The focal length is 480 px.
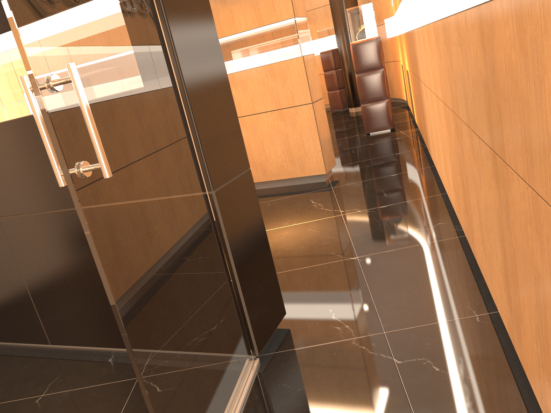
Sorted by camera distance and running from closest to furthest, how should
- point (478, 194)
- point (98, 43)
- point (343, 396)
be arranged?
point (98, 43)
point (343, 396)
point (478, 194)

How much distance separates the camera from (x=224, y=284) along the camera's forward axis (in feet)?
7.22

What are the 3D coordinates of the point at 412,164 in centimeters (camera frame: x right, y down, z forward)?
(159, -49, 551)

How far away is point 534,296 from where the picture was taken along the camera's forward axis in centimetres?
147

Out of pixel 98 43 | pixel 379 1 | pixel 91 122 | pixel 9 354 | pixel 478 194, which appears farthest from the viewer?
pixel 379 1

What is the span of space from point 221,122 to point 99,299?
1273mm

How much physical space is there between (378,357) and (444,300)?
0.60 meters

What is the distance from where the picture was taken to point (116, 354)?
2.86 m

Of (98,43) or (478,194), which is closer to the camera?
(98,43)

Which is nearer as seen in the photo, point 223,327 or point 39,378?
point 223,327

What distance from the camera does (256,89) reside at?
18.1 feet

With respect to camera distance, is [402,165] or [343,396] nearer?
[343,396]

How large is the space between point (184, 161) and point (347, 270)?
1.64 meters

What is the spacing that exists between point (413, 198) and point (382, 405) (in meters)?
2.69

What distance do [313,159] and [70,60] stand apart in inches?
170

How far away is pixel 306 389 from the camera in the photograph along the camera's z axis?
7.12 feet

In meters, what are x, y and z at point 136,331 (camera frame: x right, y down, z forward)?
(-0.43, 0.39, 1.48)

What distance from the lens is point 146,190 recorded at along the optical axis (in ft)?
5.47

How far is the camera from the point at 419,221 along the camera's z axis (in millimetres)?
3784

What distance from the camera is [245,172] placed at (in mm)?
2460

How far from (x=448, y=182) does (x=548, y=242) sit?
2.54 meters

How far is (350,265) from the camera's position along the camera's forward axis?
10.9 ft

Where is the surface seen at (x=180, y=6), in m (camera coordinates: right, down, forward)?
(-0.41, -0.87, 2.07)
